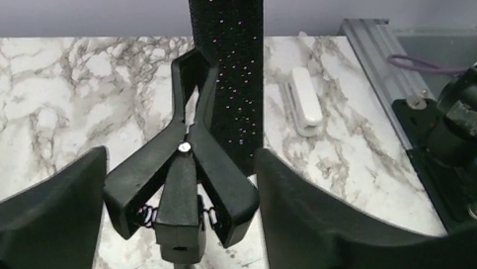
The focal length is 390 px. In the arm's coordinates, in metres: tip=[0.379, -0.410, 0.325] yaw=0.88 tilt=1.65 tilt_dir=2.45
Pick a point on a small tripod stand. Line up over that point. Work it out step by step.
Small tripod stand: pixel (183, 157)
Spot straight below the gripper: (181, 157)
Gap right in the picture ≈ 0.001 m
Gap up in the picture ≈ -0.011 m
Picture right, in the arm's axes = (cos(yaw), sin(yaw)) = (cos(0.88), sin(0.88)) = (0.637, 0.771)
Picture up, in the arm's axes = (-sin(yaw), cos(yaw)) = (-0.771, 0.637)
Move = gap right × picture right + gap up × picture up = 0.001 × (0.637, 0.771) + (-0.011) × (-0.771, 0.637) = (0.009, -0.006) m
New position = tip + move = (0.379, -0.410) + (0.009, -0.006) = (0.388, -0.416) m
Distance to move = √(0.009² + (-0.006)²) = 0.011 m
Already lined up (within 0.02 m)? 0.011 < 0.02, so yes
